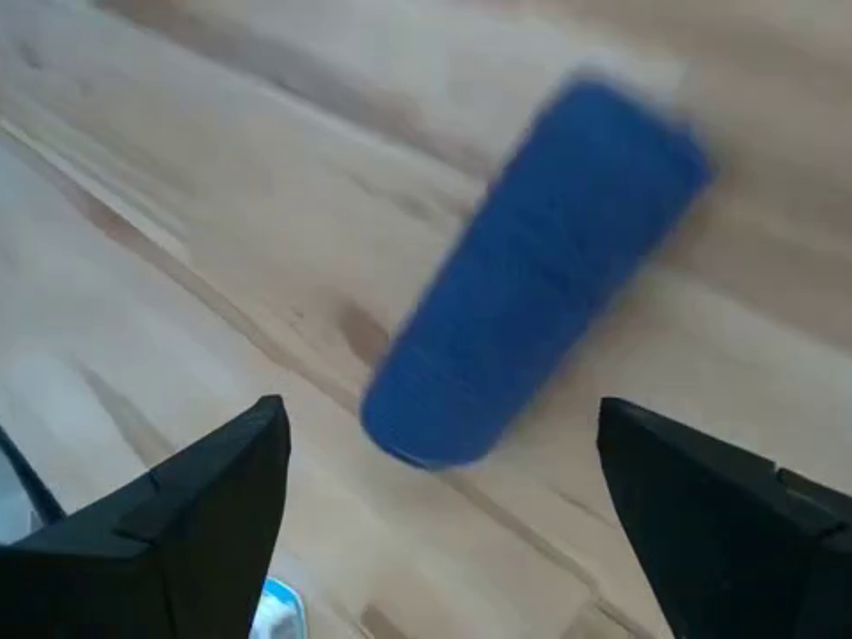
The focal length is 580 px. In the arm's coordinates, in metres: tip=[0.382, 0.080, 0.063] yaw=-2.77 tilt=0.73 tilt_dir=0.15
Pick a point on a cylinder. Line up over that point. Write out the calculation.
Cylinder: at (533, 267)
Spot straight below the gripper: (561, 369)
Gap right in the picture ≈ -0.002 m
Gap up in the picture ≈ 0.026 m
Picture right, in the arm's axes = (cos(yaw), sin(yaw)) = (cos(-2.77), sin(-2.77)) = (-0.932, -0.363)
Picture up, in the arm's axes = (-sin(yaw), cos(yaw)) = (0.363, -0.932)
Move = gap right × picture right + gap up × picture up = -0.002 × (-0.932, -0.363) + 0.026 × (0.363, -0.932) = (0.011, -0.024) m
New position = tip + move = (0.382, 0.080) + (0.011, -0.024) = (0.393, 0.056) m
Length of the move = √(0.011² + (-0.024)²) = 0.026 m
Already lined up (within 0.02 m)? 0.026 ≥ 0.02, so no
